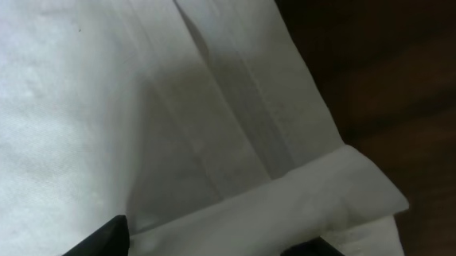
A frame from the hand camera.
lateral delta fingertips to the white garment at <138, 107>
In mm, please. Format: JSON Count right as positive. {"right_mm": -23}
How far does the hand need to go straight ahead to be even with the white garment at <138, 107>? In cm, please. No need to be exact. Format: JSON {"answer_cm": 2}
